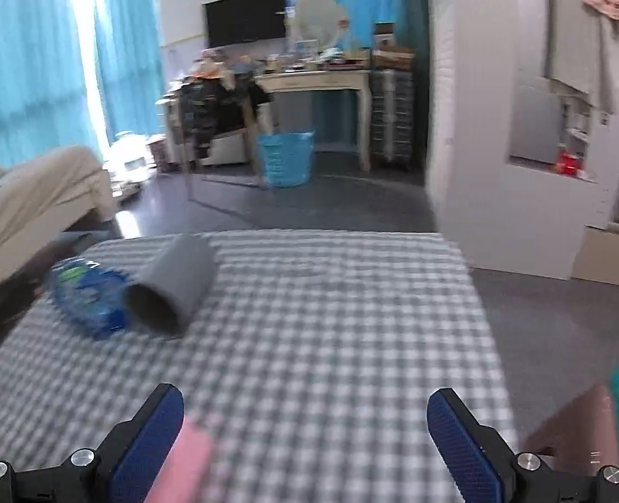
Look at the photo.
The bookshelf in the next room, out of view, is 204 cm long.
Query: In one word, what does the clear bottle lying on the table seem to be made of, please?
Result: Plastic
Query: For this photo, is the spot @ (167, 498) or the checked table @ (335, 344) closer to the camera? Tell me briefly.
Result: The spot @ (167, 498) is closer.
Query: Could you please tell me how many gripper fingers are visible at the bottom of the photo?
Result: There are two gripper fingers visible.
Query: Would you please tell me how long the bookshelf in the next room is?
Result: It is 204 cm long.
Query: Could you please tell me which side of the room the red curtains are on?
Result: The left, but they're blue.
